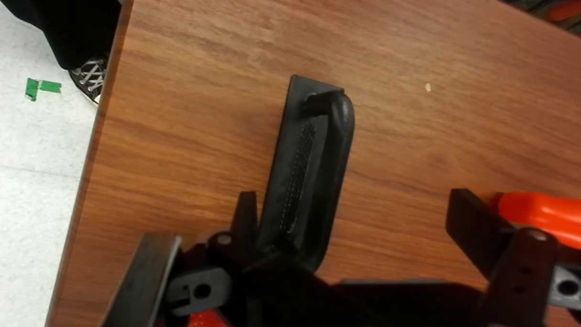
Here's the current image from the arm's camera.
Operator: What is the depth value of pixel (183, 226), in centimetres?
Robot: 20.3
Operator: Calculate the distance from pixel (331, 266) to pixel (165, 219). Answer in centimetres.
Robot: 10.9
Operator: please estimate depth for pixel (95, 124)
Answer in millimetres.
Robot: 190
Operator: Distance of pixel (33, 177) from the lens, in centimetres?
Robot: 82.5
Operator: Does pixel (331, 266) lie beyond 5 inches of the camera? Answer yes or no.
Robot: Yes.
